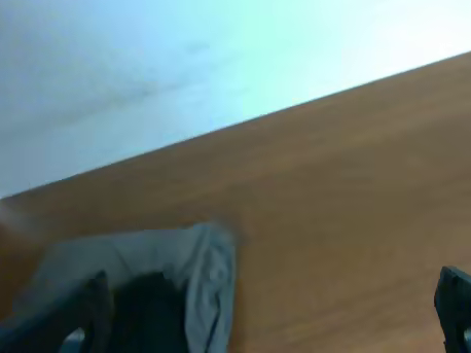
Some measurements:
the grey garment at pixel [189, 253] lateral side relative to the gripper	left
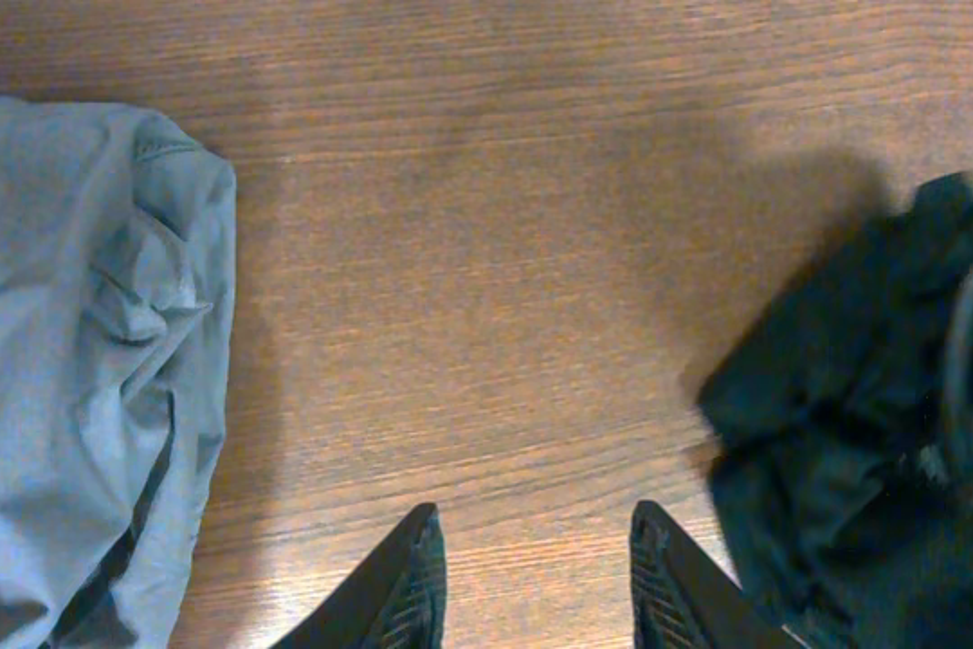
the grey garment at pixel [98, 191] lateral side relative to the gripper	left
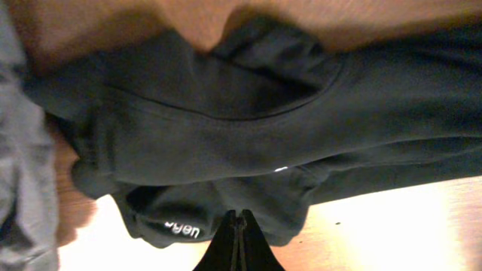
the grey garment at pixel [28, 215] lateral side relative to the gripper	left
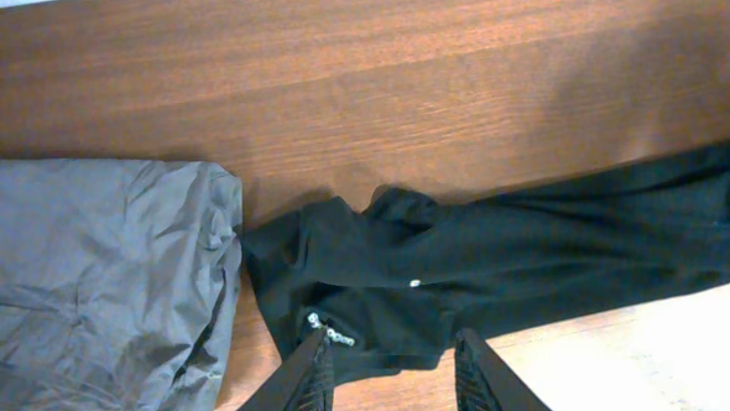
the grey garment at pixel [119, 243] lateral side relative to the gripper	left
